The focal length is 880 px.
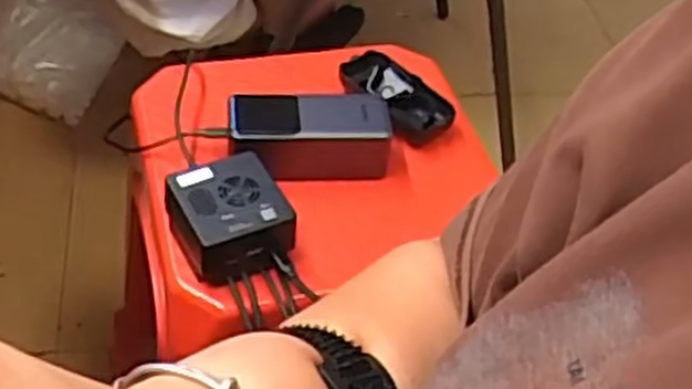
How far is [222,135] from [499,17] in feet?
2.099

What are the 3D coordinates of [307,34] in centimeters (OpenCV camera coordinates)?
(-5.9, -24.5, 135.6)

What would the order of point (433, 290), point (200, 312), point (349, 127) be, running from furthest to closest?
point (349, 127) → point (200, 312) → point (433, 290)

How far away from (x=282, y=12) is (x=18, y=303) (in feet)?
1.820

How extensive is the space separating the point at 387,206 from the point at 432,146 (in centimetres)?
7.2

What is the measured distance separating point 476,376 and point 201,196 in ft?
1.357

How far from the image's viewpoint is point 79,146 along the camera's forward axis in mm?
1392

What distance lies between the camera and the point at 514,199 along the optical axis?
315mm

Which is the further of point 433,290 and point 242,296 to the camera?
point 242,296

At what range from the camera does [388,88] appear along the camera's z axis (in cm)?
79.2

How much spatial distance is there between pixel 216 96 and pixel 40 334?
0.541 metres

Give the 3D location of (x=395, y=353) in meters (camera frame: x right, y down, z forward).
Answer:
(0.017, 0.056, 0.311)

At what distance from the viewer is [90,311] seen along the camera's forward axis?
3.904 ft

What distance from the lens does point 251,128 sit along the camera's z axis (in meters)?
0.700

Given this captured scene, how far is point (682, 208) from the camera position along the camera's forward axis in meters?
0.209

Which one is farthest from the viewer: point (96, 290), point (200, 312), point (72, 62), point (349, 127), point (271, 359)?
point (72, 62)

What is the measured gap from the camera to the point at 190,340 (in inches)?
25.09

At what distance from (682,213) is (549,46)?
5.072 feet

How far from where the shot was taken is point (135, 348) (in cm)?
96.1

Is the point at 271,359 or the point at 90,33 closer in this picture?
the point at 271,359

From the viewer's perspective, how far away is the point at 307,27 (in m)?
1.351

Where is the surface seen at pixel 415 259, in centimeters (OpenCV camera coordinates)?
(3.0, 2.8, 38.1)

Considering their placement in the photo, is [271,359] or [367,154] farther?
[367,154]
